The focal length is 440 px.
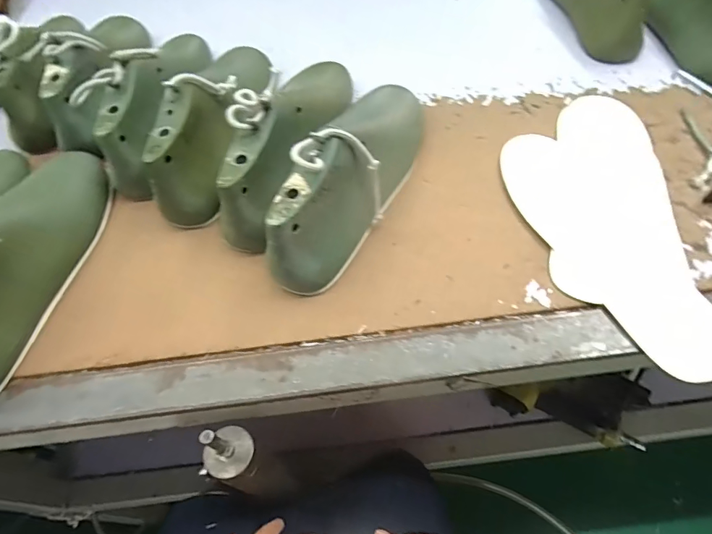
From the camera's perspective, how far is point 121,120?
0.401 m

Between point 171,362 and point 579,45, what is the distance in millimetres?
558

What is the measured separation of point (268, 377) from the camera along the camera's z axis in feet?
1.094

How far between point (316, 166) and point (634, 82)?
1.296ft

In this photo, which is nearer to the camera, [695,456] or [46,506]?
[46,506]

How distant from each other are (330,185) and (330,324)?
0.363 ft

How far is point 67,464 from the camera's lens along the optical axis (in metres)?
0.657

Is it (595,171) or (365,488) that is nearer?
(595,171)

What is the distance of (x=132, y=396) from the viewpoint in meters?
0.328

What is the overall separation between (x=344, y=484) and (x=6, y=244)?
1.268 feet

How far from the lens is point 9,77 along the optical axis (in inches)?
18.01

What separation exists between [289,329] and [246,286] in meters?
0.059

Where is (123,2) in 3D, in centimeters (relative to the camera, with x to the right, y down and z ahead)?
(-37.6, -42.7, 71.1)

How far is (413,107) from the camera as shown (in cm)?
47.8

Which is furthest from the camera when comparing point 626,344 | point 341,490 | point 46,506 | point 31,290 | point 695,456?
point 695,456

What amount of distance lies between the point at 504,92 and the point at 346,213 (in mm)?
269

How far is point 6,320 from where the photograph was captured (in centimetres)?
34.2

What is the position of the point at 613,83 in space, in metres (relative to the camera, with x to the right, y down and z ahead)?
(0.286, -0.204, 0.489)

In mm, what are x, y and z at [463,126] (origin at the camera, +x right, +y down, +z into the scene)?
(114, -149, 468)

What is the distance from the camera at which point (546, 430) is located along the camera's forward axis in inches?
25.36

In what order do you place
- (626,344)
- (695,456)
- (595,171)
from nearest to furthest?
(626,344) → (595,171) → (695,456)

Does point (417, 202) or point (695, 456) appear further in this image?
point (695, 456)

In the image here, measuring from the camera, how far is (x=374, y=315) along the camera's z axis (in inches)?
13.93
